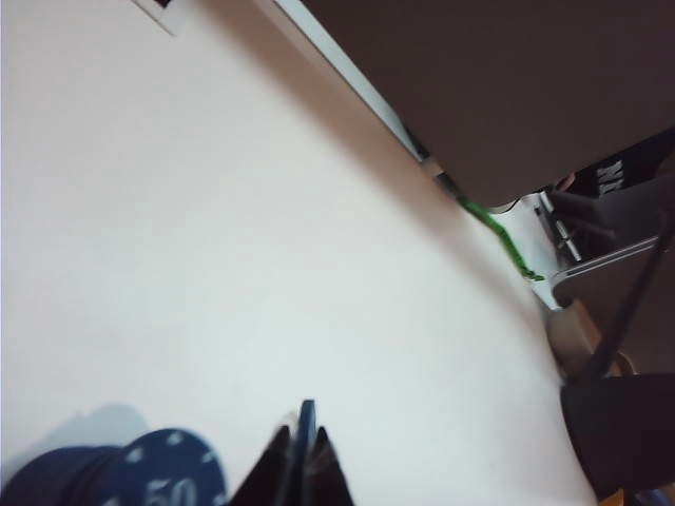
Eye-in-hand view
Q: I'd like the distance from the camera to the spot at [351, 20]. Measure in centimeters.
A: 41.5
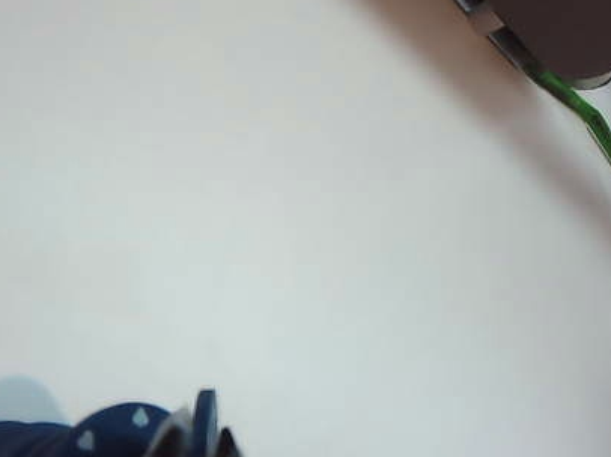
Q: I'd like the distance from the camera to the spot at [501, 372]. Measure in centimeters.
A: 35.8
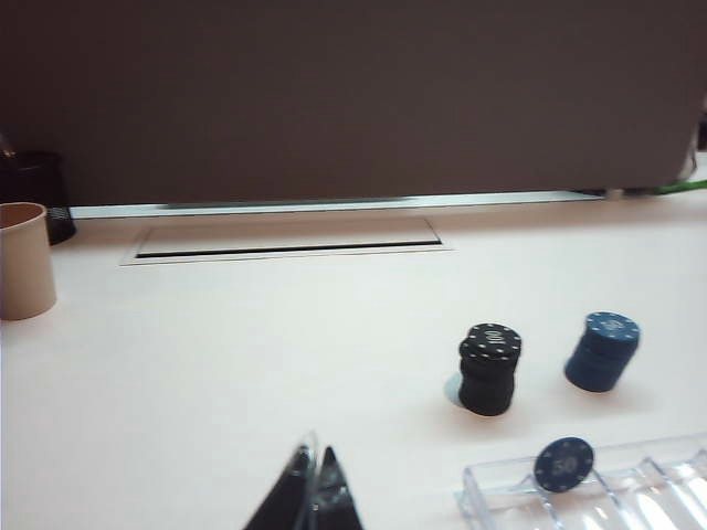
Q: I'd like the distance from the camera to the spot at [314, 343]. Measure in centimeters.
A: 43.9
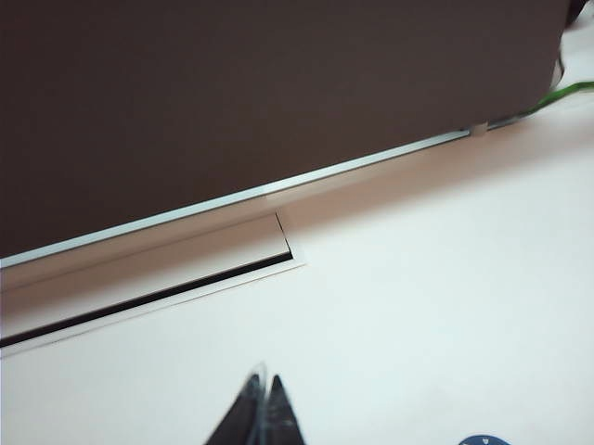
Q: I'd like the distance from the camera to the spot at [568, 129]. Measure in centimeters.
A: 57.8
